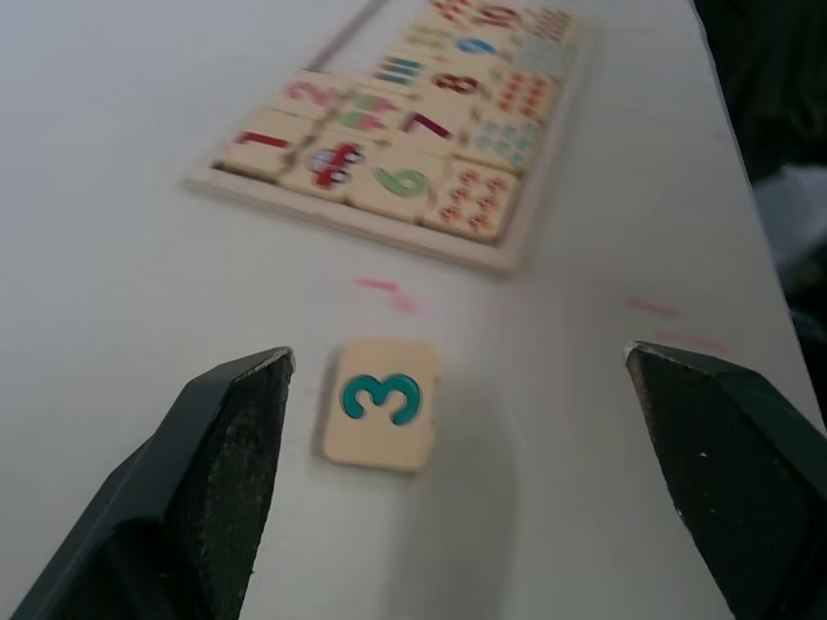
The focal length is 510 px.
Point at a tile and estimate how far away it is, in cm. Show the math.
Location: (380, 416)
Edge pixels: (330, 396), (433, 409)
Size in pixels = √((433 - 330)² + (409 - 396)²) = 104 px
Real size ≈ 2.8 cm
Distance from the camera = focal length · real size / size in pixels = 510 · 2.8 / 104 = 13.7 cm
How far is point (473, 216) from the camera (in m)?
0.177
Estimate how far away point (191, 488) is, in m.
0.060
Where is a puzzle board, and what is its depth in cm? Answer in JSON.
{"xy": [415, 136], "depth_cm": 20.3}
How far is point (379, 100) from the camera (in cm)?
21.8
